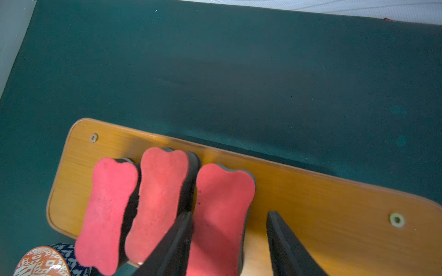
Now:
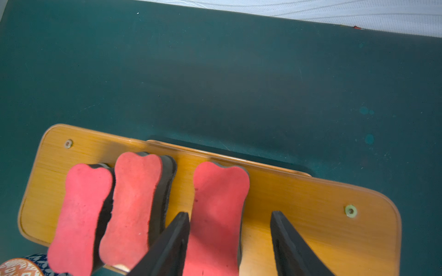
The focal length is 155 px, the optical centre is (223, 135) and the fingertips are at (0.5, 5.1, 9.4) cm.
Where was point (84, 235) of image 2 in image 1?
[110, 230]
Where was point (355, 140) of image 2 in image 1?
[384, 142]
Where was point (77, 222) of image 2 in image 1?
[103, 216]
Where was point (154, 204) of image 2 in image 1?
[181, 202]
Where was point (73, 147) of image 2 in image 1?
[98, 141]
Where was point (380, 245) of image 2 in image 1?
[433, 260]
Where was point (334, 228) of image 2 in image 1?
[376, 238]
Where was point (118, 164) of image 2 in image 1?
[144, 159]
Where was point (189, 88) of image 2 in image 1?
[205, 85]
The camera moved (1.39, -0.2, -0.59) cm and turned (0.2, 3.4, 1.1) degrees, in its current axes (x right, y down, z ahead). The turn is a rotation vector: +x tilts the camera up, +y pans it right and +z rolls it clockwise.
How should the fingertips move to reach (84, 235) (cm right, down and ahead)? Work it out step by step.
In image 1: (110, 230)
Lens distortion: small
With the camera's turn undone = (110, 230) rotated by (-0.2, -3.4, -1.1) degrees = (97, 238)
Disparity in x = 97 − 84 = 13 px
Pixels from centre = 97 − 223 = -126 px
Depth = (focal length × move right − pixels from centre × move ahead) / disparity = (155 × 1.39 − (-126) × (-0.59)) / 13 = (215.45 − 74.34) / 13 = 141.11 / 13 = 10.9 cm
Right of the camera ≈ -9.9 cm
Down from the camera ≈ 6.6 cm
Offset = (right, down, depth) − fingertips = (-9.9, 6.6, 10.9) − (0.5, 5.1, 9.4) = (-10.4, 1.5, 1.5) cm
Is that point where the fingertips would close? no
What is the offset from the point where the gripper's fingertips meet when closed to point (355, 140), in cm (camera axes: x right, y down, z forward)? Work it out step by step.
In image 1: (384, 142)
Lens distortion: small, but non-square pixels can throw off triangulation
Estimated depth ≈ 25.0 cm
Right of the camera = (x − centre x) × depth / focal length = (355 − 223) × 25.0 / 155 = 21.3 cm
Down from the camera = (y − centre y) × depth / focal length = (140 − 135) × 25.0 / 155 = 0.8 cm
Offset = (right, down, depth) − fingertips = (21.3, 0.8, 25.0) − (0.5, 5.1, 9.4) = (20.8, -4.3, 15.6) cm
Is that point where the fingertips would close? no
